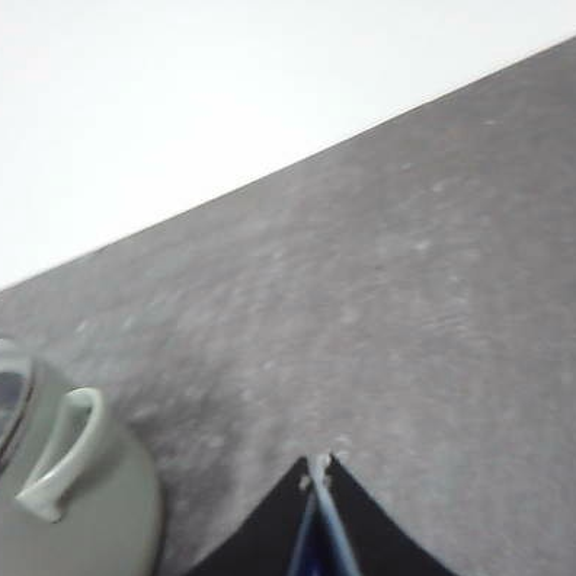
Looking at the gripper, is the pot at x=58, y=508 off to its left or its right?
left

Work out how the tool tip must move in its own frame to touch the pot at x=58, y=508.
12.8 centimeters to the left / 12.1 centimeters down / 16.2 centimeters forward

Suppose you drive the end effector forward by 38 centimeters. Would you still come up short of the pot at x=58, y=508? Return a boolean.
false

